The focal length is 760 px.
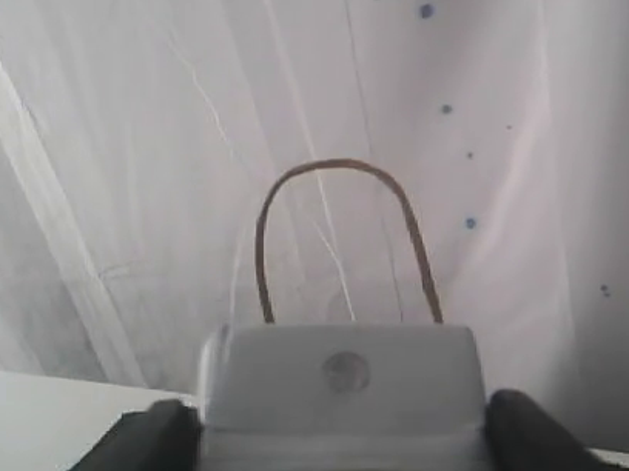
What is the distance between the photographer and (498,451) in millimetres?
101

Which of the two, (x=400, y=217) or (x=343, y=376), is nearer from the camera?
(x=343, y=376)

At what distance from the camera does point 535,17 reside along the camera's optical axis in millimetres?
534

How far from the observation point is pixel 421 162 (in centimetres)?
63.0

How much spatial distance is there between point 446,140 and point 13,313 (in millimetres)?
647

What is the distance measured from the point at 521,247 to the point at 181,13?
1.140 ft

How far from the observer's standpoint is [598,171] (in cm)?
56.6

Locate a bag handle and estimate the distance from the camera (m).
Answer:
[339, 163], 0.663 m

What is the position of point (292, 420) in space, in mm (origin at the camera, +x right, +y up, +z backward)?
(-3, -26, -105)

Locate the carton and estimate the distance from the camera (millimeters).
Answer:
(343, 454), 102 millimeters

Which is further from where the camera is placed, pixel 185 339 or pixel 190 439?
pixel 185 339

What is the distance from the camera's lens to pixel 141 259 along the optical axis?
0.840 metres

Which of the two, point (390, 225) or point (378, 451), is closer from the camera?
point (378, 451)

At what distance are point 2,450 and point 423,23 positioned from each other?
55.2cm

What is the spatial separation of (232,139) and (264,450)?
0.609 metres

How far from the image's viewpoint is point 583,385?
2.169 ft

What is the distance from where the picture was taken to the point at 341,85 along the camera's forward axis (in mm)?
624

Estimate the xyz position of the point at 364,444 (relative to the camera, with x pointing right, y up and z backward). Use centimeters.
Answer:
(0.7, -2.8, -10.3)

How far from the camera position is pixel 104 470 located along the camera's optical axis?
0.293 ft
